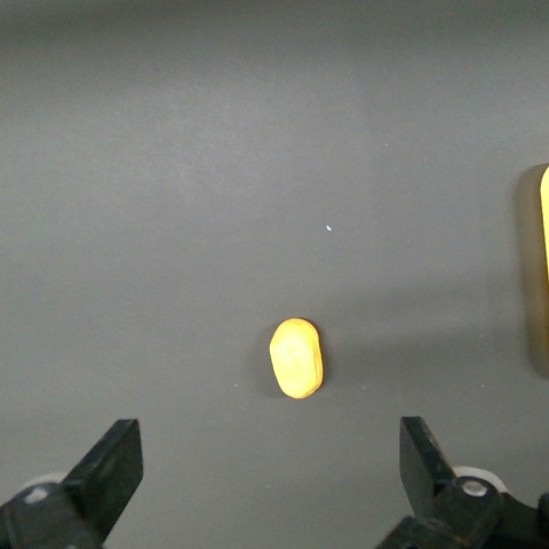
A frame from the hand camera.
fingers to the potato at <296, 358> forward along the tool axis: 0.323 meters
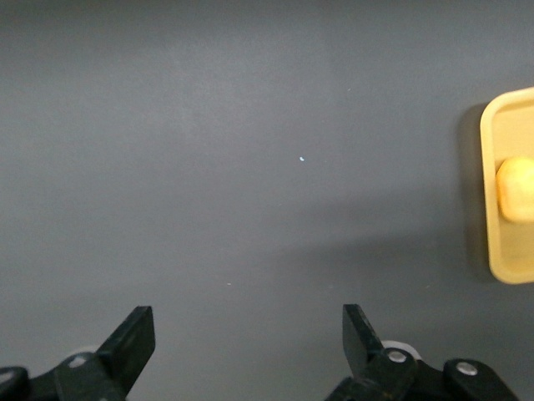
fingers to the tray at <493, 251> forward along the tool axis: 0.282 meters
